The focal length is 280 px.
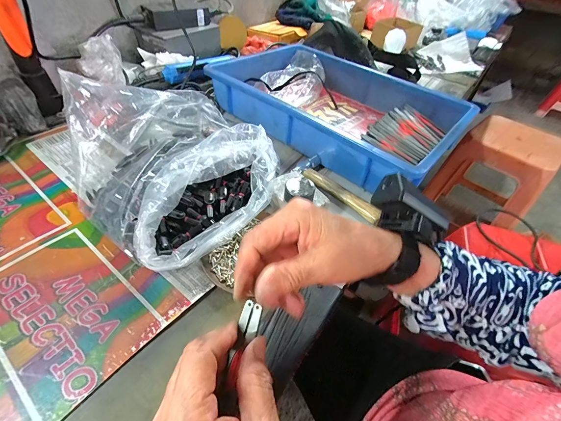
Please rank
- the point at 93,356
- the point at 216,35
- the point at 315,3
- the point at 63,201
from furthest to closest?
the point at 315,3
the point at 216,35
the point at 63,201
the point at 93,356

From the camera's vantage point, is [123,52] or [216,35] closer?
[123,52]

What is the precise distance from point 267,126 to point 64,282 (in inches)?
14.68

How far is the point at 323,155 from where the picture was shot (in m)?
0.456

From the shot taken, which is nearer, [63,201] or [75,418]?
[75,418]

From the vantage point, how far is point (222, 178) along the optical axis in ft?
1.256

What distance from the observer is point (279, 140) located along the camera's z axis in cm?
51.1

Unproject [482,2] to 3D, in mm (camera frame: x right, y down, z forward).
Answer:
(857, -884, 1203)

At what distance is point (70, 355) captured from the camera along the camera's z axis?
0.244 m

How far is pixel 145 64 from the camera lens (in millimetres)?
571

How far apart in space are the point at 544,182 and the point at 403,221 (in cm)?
106.1

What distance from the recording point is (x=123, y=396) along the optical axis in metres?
0.227

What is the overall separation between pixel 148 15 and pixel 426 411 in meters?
0.783

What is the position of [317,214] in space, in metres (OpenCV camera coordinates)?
(0.027, 0.003, 0.204)

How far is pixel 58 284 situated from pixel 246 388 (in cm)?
24.4

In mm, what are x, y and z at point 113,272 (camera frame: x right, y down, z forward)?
(-179, 66, 303)

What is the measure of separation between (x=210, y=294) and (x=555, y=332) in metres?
0.297

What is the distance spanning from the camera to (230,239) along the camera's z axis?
1.076 ft

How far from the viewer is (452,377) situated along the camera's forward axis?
0.351 metres

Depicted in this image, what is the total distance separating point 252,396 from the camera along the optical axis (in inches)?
6.23

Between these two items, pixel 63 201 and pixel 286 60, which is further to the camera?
pixel 286 60

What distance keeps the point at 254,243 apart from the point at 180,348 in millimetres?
137

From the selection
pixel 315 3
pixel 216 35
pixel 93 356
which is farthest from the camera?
pixel 315 3
